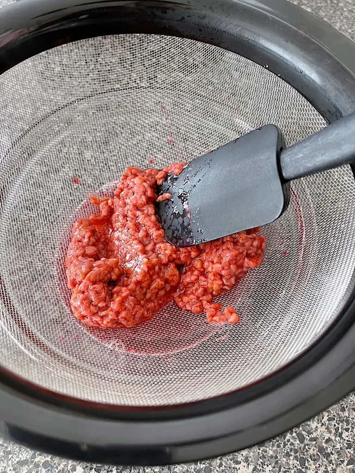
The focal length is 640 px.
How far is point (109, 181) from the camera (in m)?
0.435
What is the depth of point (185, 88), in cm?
40.9
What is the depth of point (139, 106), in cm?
41.7
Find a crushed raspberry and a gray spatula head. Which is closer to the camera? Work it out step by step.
Crushed raspberry: at (149, 262), depth ≈ 36.4 cm
Gray spatula head: at (225, 190), depth ≈ 32.9 cm
Compare the depths: 32.9 < 36.4
Closer: gray spatula head
